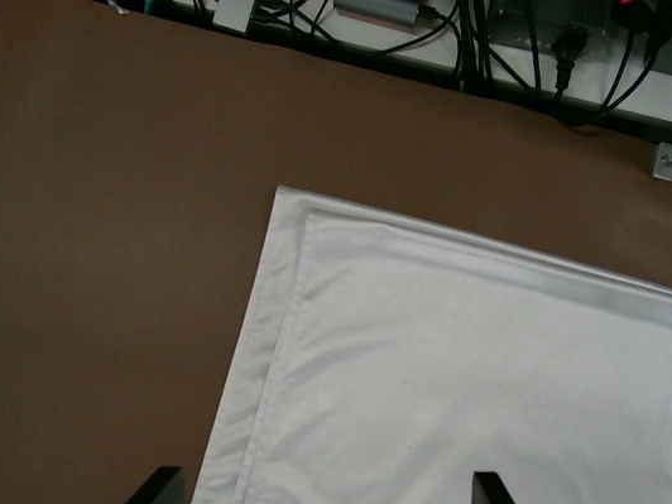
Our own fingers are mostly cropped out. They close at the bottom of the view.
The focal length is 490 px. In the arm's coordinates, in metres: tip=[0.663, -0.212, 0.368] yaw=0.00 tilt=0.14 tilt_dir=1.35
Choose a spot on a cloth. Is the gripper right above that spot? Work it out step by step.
Cloth: pixel (416, 354)
Spot straight below the gripper: (341, 383)
Offset right in the picture: about 0.083 m
Offset up in the picture: about 0.030 m
Picture right, in the arm's axes = (cos(yaw), sin(yaw)) = (cos(0.00), sin(0.00)) = (1.000, 0.000)
Picture up, in the arm's axes = (-sin(yaw), cos(yaw)) = (0.000, 1.000)
Move = offset right * picture right + offset up * picture up = 0.083 * (1.000, 0.000) + 0.030 * (0.000, 1.000) = (0.083, 0.030) m
Goal = tip + move = (0.663, -0.212) + (0.083, 0.030) = (0.746, -0.182) m
Length of the move = sqrt(0.083^2 + 0.030^2) = 0.088 m
Lined up (within 0.02 m)? 0.088 >= 0.02, so no
